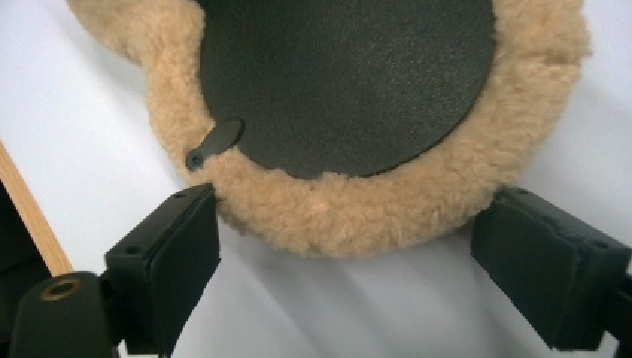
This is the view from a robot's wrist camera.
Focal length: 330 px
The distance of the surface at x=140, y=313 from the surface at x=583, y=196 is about 5.4 inches.
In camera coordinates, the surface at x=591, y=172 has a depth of 4.4 inches.
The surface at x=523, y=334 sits 4.1 inches from the camera.
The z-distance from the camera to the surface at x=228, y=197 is 3.6 inches.
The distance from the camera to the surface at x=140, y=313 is 2.4 inches.
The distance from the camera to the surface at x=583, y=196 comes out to 4.4 inches.
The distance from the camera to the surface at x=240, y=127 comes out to 4.3 inches.
